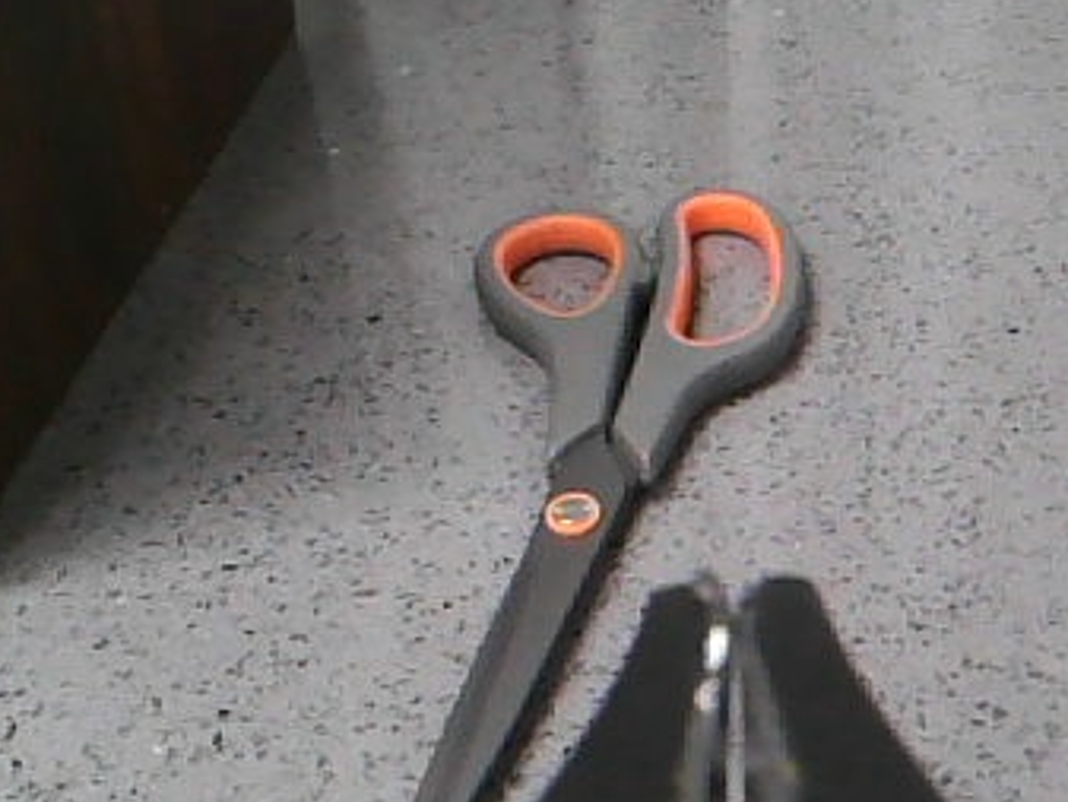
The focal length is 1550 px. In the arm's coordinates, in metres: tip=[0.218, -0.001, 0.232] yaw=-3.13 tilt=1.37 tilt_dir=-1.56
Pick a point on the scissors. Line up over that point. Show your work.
Scissors: pixel (625, 359)
Spot straight below the gripper: below the image
Gap right in the image ~ -0.026 m
Gap up in the image ~ 0.194 m
Image right, in the arm's axes = (cos(yaw), sin(yaw)) = (cos(-3.13), sin(-3.13)) = (-1.000, -0.012)
Image up, in the arm's axes = (-sin(yaw), cos(yaw)) = (0.012, -1.000)
Move = gap right * image right + gap up * image up = -0.026 * (-1.000, -0.012) + 0.194 * (0.012, -1.000) = (0.028, -0.194) m
New position = tip + move = (0.218, -0.001) + (0.028, -0.194) = (0.246, -0.195) m
Length of the move = sqrt(0.028**2 + (-0.194)**2) = 0.196 m
Lined up before the move (within 0.02 m)? 0.196 >= 0.02, so no
